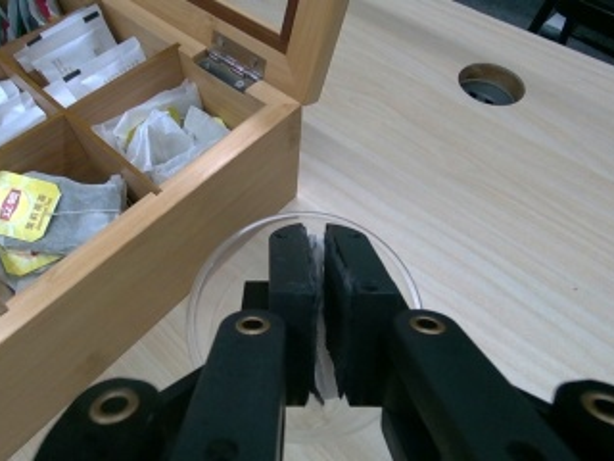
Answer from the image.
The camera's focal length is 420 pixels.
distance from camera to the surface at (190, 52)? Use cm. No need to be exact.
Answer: It's 22 cm away.
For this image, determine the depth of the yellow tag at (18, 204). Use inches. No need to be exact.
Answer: 7 in, roughly.
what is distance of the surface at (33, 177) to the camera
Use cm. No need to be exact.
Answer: It's roughly 18 cm from the lens.
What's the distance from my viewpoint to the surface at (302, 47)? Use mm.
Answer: I'd say 189 mm.
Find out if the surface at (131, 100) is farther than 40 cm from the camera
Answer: no
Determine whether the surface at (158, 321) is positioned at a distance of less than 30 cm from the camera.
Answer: yes
